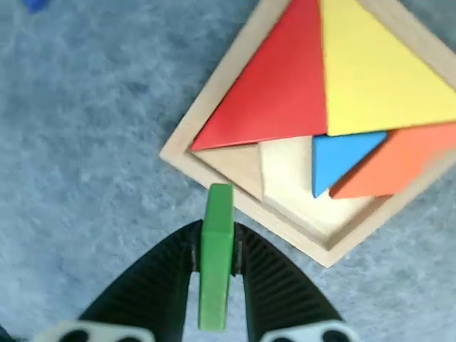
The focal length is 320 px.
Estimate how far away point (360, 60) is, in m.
0.140
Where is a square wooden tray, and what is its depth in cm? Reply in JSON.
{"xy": [182, 152], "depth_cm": 16.6}
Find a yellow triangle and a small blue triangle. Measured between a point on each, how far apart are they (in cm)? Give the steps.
Yellow triangle: at (377, 64), depth: about 14.1 cm
Small blue triangle: at (341, 157), depth: about 16.1 cm
Difference in the image plane: about 4.1 cm
Depth difference = 16.1 - 14.1 = 2.0 cm
Total distance = sqrt(difference in the image plane^2 + depth difference^2) = sqrt(4.1^2 + 2.0^2) = 4.6 cm
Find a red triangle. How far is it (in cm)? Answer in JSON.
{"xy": [274, 92], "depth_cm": 14.8}
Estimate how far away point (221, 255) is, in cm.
10.4
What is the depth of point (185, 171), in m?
0.172
